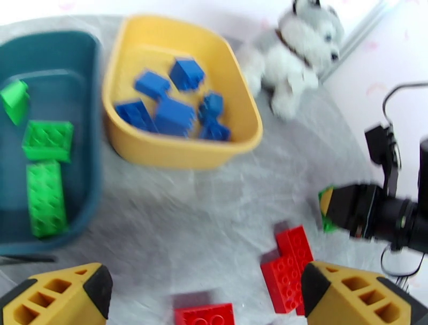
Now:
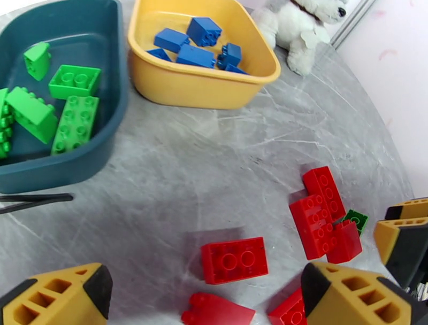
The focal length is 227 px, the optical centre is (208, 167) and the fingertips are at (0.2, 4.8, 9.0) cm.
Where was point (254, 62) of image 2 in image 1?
[236, 114]
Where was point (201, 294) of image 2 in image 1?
out of view
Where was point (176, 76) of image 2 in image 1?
[152, 146]
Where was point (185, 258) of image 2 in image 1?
[161, 318]
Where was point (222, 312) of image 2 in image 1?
out of view
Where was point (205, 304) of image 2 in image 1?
out of view
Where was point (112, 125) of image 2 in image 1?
[90, 212]
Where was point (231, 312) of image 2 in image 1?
out of view
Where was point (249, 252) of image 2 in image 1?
[219, 316]
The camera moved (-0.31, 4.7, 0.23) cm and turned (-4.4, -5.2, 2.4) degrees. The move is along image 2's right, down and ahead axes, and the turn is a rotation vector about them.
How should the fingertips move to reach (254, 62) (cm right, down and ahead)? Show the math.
Match in image 1: (236, 114)
Lens distortion: too large to triangulate
Estimated depth ≈ 25.9 cm
Right of the camera ≈ 5.8 cm
Down from the camera ≈ -13.4 cm
From the fingertips = (right, down, depth) - fingertips = (5.8, -13.4, 25.9) - (0.2, 4.8, 9.0) = (5.6, -18.2, 16.9) cm
If I closed now, would that point be between the fingertips? no
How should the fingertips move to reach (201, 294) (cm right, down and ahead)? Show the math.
Match in image 1: out of view, so can't triangulate
Estimated depth ≈ 14.4 cm
Right of the camera ≈ -0.5 cm
Down from the camera ≈ 9.2 cm
From the fingertips = (right, down, depth) - fingertips = (-0.5, 9.2, 14.4) - (0.2, 4.8, 9.0) = (-0.7, 4.4, 5.4) cm
If I closed now, would that point be between the fingertips? no
